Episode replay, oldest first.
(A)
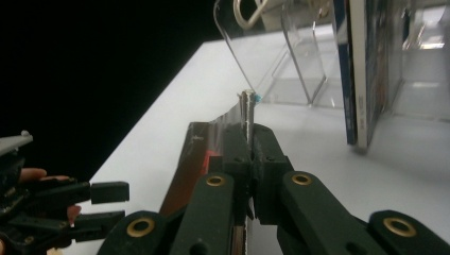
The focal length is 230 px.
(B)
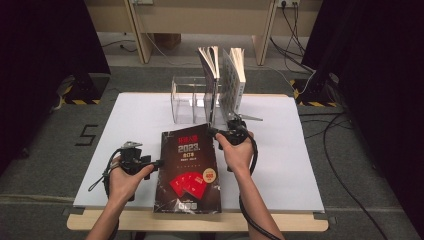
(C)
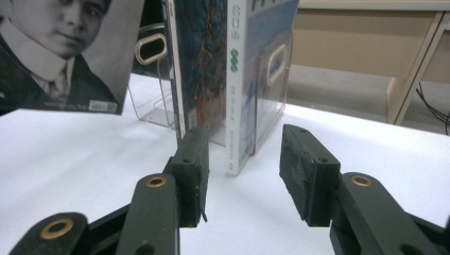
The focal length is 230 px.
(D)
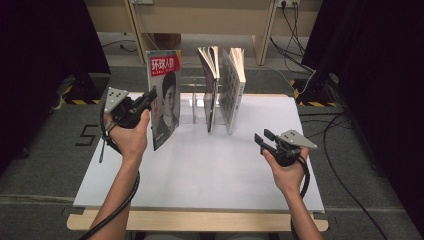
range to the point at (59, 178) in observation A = 10.3 in
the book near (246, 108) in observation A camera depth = 4.2 in
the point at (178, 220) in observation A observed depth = 2.5 in
